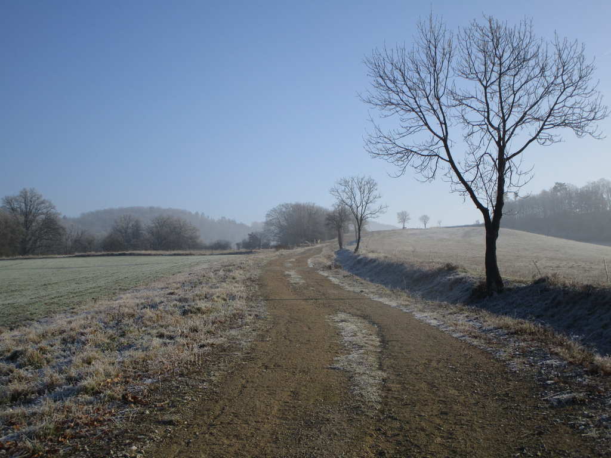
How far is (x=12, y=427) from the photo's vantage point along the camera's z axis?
185 inches

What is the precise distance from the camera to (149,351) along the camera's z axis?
7625 millimetres

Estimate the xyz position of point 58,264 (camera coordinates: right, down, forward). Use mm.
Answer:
(-35027, 5040, 50969)

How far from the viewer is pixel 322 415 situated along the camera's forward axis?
473 centimetres

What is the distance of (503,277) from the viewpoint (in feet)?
48.4

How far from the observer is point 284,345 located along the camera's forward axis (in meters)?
8.23

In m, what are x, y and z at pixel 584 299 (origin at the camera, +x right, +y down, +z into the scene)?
(7.84, 1.97, 10.09)

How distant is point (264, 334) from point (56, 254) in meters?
80.9

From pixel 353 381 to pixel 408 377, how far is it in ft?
3.23

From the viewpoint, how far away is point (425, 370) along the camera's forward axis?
21.2ft

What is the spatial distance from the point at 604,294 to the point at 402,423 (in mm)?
8585

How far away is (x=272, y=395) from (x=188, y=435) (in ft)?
4.82

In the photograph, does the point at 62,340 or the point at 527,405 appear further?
the point at 62,340

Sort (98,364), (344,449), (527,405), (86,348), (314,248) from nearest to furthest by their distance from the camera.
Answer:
(344,449), (527,405), (98,364), (86,348), (314,248)

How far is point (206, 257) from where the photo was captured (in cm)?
5931

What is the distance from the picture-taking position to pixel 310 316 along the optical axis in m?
11.6

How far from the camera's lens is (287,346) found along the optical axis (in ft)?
26.7

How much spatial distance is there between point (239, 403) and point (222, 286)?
12.7 metres

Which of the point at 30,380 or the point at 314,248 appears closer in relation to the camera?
the point at 30,380

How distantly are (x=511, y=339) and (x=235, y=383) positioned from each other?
6192mm

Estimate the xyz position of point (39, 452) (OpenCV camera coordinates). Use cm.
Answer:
(-297, 250, 400)

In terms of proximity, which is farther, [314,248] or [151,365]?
[314,248]

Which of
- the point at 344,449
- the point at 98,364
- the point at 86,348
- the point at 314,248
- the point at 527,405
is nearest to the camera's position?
the point at 344,449
